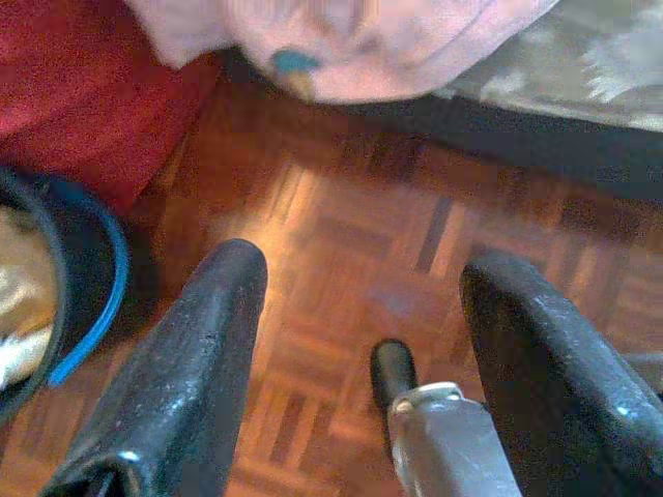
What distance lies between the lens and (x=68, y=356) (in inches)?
16.04

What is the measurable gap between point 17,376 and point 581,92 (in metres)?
0.655

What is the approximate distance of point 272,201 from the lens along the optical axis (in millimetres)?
652

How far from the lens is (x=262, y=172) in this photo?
2.136ft

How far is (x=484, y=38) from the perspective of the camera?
0.300m

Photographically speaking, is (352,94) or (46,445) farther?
(46,445)

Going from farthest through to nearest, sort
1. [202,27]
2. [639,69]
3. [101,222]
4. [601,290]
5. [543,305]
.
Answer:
[601,290]
[101,222]
[202,27]
[639,69]
[543,305]

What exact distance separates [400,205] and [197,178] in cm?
31.8

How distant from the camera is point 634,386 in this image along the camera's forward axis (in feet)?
0.188

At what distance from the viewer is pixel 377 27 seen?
30.7 centimetres

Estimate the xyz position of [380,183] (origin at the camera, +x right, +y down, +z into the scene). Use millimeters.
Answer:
(75, -99, 645)

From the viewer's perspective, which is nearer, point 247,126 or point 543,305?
point 543,305

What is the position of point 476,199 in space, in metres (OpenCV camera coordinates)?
(0.220, -0.074, 0.638)

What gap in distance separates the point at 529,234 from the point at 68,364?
0.617 meters

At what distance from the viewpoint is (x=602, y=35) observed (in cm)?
30.7

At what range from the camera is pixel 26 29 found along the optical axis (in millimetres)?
371

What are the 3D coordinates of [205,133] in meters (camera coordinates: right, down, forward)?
(-0.197, -0.179, 0.650)

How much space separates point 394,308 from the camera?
644 mm

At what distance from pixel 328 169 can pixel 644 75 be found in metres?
0.406

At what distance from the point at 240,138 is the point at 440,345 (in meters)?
0.444

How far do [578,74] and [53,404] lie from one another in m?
0.818

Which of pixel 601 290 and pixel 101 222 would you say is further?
pixel 601 290

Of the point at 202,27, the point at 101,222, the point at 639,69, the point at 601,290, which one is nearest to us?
the point at 639,69
